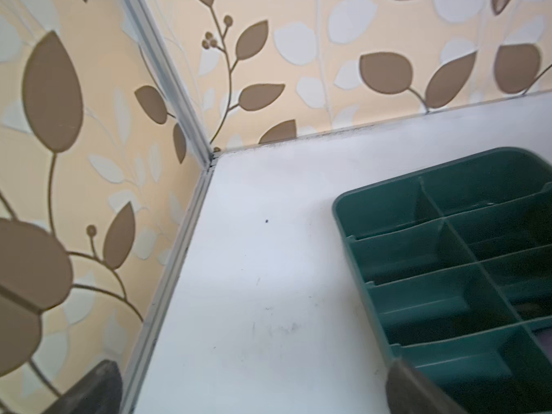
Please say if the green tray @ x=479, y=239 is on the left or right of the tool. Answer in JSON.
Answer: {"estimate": "right"}
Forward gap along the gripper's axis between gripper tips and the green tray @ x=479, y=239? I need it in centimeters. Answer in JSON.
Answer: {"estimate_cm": 23.0}
